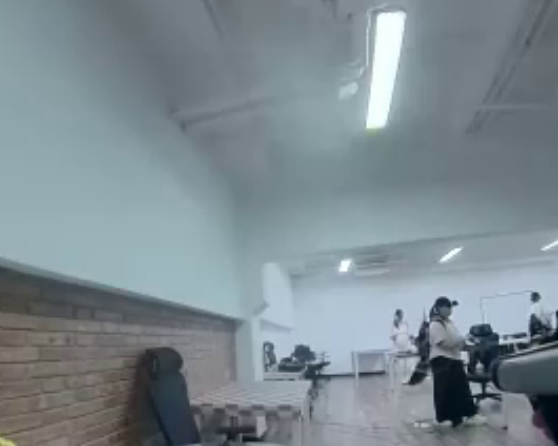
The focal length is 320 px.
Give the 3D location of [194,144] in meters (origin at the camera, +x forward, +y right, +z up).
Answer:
(2.592, -0.679, 0.671)

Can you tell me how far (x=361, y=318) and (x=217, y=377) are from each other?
3.371 metres

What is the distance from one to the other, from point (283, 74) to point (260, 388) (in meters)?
2.605

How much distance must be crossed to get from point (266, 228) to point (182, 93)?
5.950 ft

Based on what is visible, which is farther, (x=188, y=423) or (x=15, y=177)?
(x=188, y=423)

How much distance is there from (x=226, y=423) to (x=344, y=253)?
2.355m

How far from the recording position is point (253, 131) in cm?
309.1

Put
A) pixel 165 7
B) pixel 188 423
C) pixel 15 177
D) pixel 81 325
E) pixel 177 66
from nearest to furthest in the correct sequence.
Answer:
pixel 15 177, pixel 81 325, pixel 188 423, pixel 165 7, pixel 177 66

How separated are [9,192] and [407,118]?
133.58 inches

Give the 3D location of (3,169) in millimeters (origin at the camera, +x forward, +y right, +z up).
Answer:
(739, -796, 200)

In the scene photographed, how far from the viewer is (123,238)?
4.401 ft

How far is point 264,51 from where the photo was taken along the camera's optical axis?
2.275 m

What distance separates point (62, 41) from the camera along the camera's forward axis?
1082 mm

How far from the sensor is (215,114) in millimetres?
2346

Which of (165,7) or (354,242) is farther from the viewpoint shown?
(354,242)

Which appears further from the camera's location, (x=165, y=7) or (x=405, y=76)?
(x=405, y=76)

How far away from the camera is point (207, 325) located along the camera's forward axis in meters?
2.616

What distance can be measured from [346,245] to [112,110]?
2.738 meters

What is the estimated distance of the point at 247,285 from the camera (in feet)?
11.661

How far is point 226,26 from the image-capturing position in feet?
6.572

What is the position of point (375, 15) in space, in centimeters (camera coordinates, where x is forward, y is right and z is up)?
(174.2, 57.5, 119.4)

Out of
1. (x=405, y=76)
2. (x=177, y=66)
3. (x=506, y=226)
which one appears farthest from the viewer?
(x=506, y=226)

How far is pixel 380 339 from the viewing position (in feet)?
17.170
